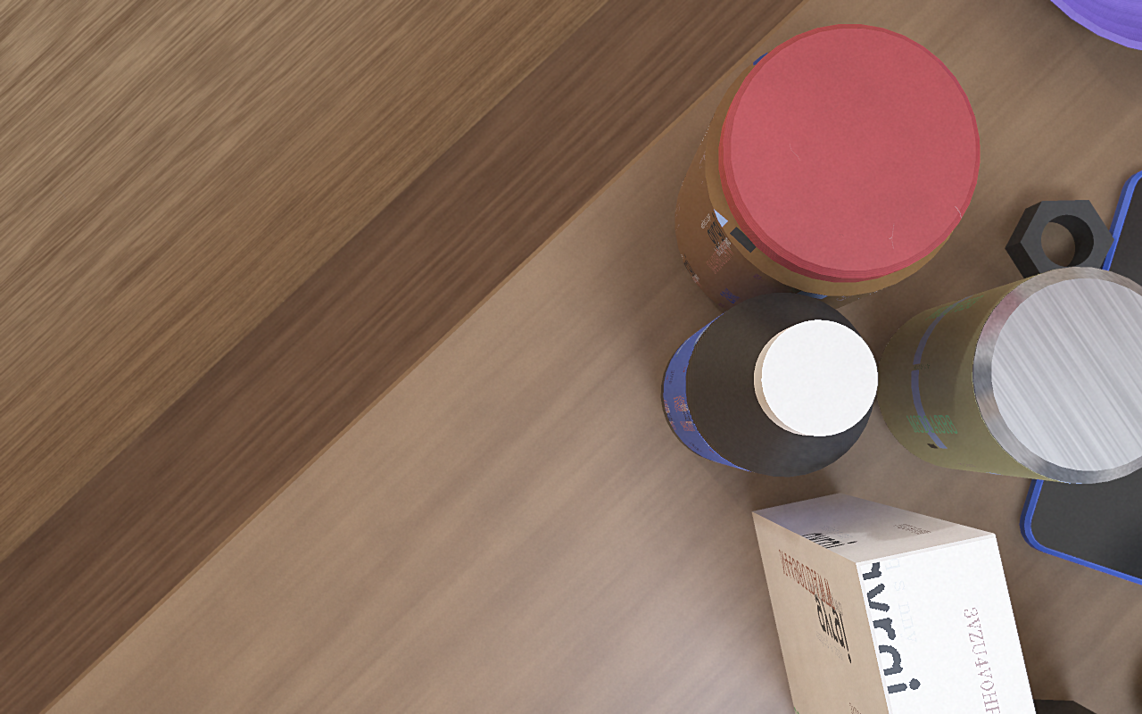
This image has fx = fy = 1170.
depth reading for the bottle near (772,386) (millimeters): 303
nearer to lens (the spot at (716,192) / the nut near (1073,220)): spot at (716,192)
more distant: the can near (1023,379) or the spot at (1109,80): spot at (1109,80)
